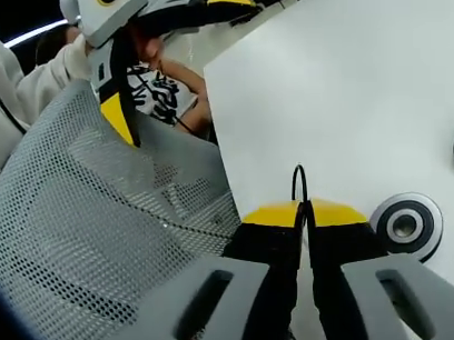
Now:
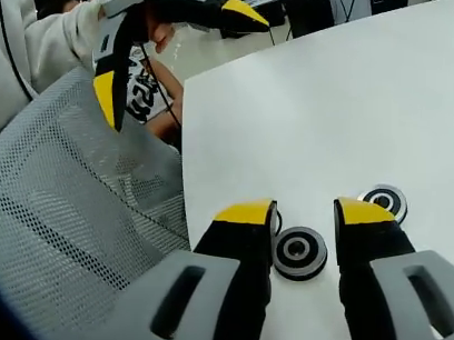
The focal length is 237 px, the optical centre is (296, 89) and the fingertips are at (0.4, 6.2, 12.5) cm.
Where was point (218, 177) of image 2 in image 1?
[262, 162]
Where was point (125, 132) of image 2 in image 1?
[147, 147]
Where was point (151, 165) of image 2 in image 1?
[192, 167]
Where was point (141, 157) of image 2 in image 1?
[179, 161]
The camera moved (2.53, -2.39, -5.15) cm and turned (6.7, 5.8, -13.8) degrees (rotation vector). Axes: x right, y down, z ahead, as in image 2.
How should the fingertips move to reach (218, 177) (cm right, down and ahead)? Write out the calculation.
Match in image 1: (262, 162)
Lens distortion: too large to triangulate
Depth by eye: about 24.7 cm
Right of the camera: about -8.9 cm
Down from the camera: about 10.0 cm
Offset = (right, down, depth) - fingertips = (-8.9, 10.0, 24.7) - (0.4, 6.2, 12.5) = (-9.3, 3.8, 12.2) cm
Between the fingers? no
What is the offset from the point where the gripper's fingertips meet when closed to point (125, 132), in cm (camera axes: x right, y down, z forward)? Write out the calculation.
Match in image 1: (147, 147)
Lens distortion: too large to triangulate
Depth by eye: about 23.3 cm
Right of the camera: about -21.2 cm
Down from the camera: about 5.3 cm
Offset = (right, down, depth) - fingertips = (-21.2, 5.3, 23.3) - (0.4, 6.2, 12.5) = (-21.6, -0.9, 10.8) cm
Between the fingers? no
